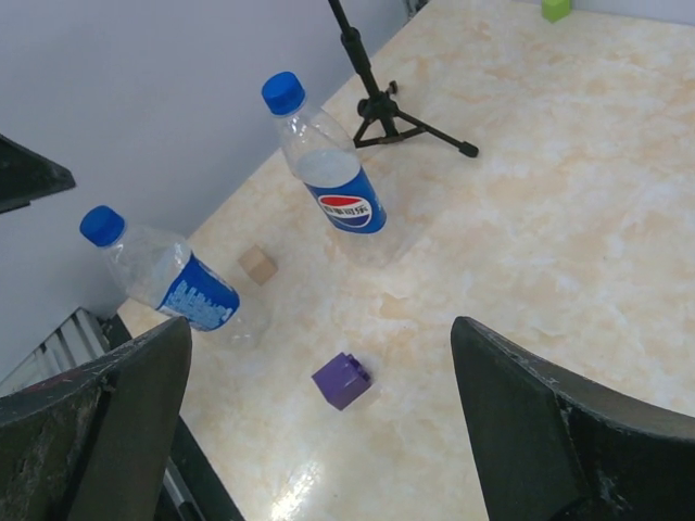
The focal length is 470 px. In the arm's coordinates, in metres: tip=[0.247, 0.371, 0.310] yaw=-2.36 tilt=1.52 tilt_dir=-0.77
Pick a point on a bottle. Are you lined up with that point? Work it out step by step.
Bottle: pixel (159, 271)
Spot straight below the gripper: (468, 498)
Offset right in the picture ≈ -0.213 m
Offset up in the picture ≈ 0.170 m
Picture right, in the arm's axes = (cos(yaw), sin(yaw)) = (cos(-2.36), sin(-2.36)) = (-0.710, -0.704)
Picture up, in the arm's axes = (-sin(yaw), cos(yaw)) = (0.704, -0.710)
Move = offset right · picture right + offset up · picture up = -0.213 · (-0.710, -0.704) + 0.170 · (0.704, -0.710) = (0.271, 0.029) m
New position = tip + move = (0.247, 0.371) + (0.271, 0.029) = (0.518, 0.400) m
Distance to move = √(0.271² + 0.029²) = 0.273 m
Lined up (within 0.02 m)? 0.273 ≥ 0.02, so no
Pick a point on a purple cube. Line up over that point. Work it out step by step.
Purple cube: pixel (341, 379)
Spot straight below the gripper: (468, 498)
Offset right in the picture ≈ -0.092 m
Offset up in the picture ≈ 0.100 m
Picture right, in the arm's axes = (cos(yaw), sin(yaw)) = (cos(-2.36), sin(-2.36)) = (-0.710, -0.704)
Picture up, in the arm's axes = (-sin(yaw), cos(yaw)) = (0.704, -0.710)
Move = offset right · picture right + offset up · picture up = -0.092 · (-0.710, -0.704) + 0.100 · (0.704, -0.710) = (0.136, -0.006) m
New position = tip + move = (0.247, 0.371) + (0.136, -0.006) = (0.383, 0.365) m
Distance to move = √(0.136² + (-0.006)²) = 0.136 m
Already lined up (within 0.02 m)? 0.136 ≥ 0.02, so no
